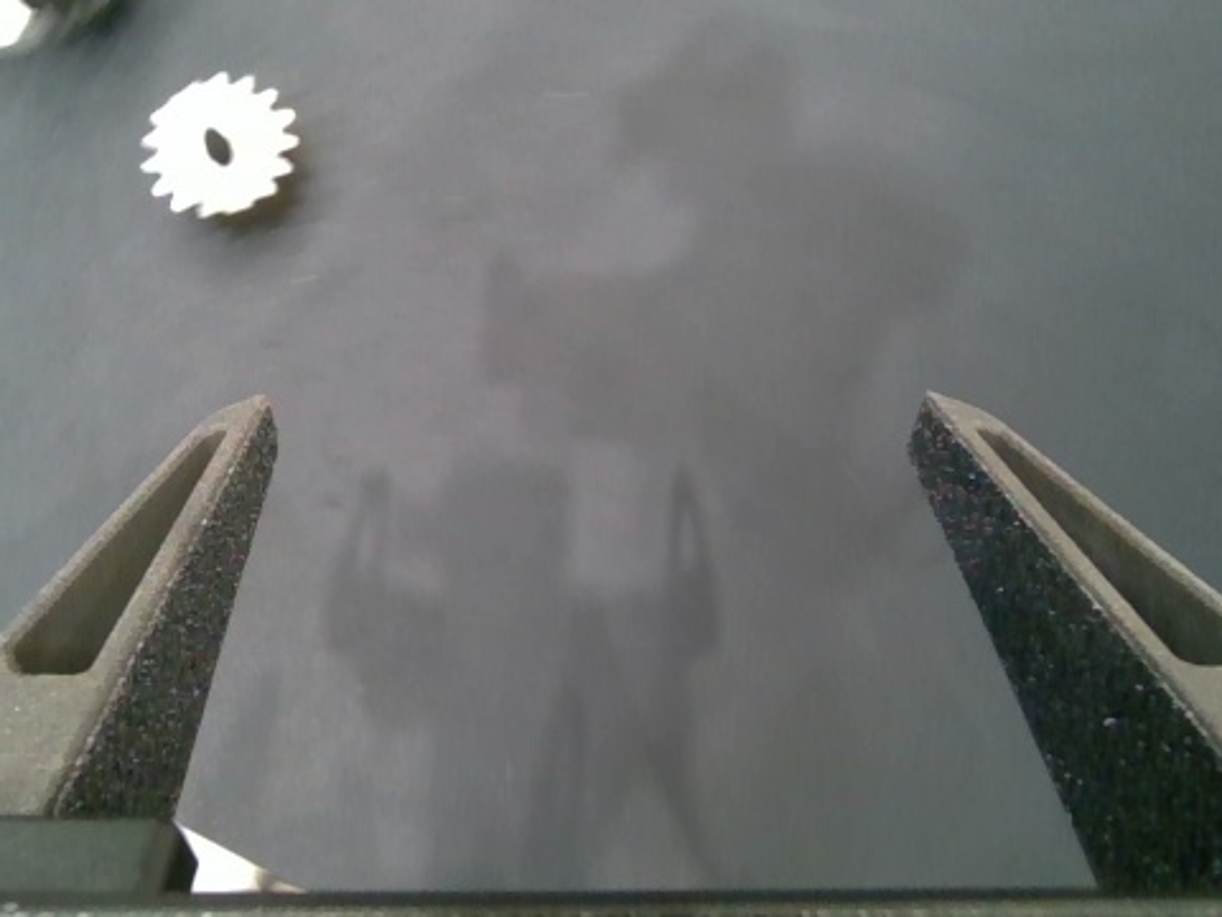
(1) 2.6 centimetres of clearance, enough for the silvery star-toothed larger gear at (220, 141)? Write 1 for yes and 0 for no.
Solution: 0
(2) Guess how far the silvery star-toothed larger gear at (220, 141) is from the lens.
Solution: 25.4 centimetres
